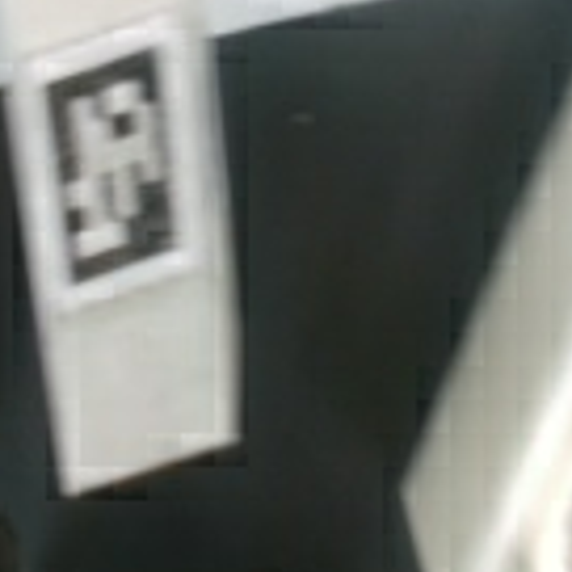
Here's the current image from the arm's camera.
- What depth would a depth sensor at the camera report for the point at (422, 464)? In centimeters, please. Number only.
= 15.1
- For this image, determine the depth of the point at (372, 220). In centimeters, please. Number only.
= 14.4
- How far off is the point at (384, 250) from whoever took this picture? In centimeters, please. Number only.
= 14.5
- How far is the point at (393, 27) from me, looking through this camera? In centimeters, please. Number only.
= 13.7
